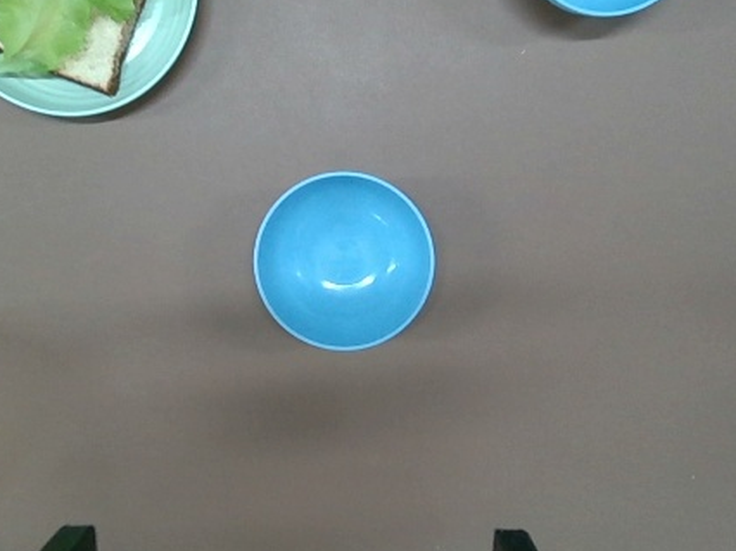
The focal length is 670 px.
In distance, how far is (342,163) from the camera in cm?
53.8

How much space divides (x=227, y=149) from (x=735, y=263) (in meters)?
0.428

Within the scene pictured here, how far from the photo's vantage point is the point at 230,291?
55.0 centimetres

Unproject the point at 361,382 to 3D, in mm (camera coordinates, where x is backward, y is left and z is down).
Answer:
(-568, 6, 91)

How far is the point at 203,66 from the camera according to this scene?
0.520 metres

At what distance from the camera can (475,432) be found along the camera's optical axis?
0.581 m

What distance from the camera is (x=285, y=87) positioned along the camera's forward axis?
52.6 cm

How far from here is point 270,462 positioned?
576mm

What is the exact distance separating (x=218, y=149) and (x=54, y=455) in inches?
11.86

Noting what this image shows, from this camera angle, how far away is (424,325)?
563 millimetres

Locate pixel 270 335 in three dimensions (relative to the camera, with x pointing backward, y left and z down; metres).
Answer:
(-0.558, 0.082, 0.051)

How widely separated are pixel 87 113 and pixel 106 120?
22mm

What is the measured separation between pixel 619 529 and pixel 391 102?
42.5 cm

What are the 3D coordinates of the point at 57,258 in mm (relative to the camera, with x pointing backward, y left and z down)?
(-538, 255, -14)

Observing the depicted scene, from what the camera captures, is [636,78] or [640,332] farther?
[640,332]

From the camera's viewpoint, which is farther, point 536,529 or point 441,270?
point 536,529

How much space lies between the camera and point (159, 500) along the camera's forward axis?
1.895 ft

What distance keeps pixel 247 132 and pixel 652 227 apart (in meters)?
0.338

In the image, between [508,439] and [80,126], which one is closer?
[80,126]

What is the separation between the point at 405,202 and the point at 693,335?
279mm

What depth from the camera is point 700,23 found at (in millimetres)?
533
